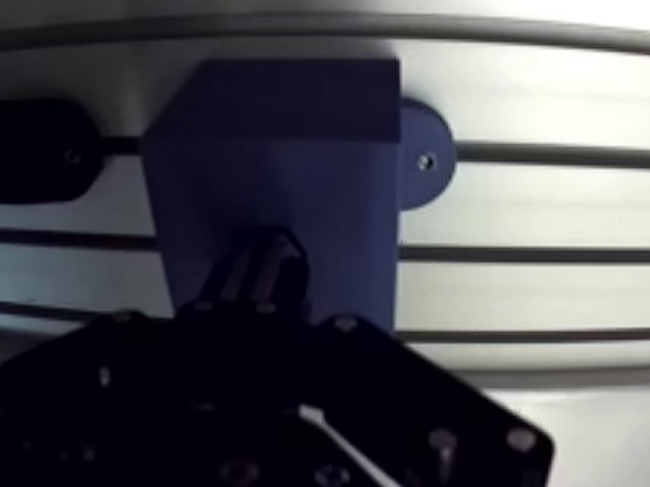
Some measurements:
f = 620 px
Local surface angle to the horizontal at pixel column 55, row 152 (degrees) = 17°
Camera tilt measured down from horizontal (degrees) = 54°
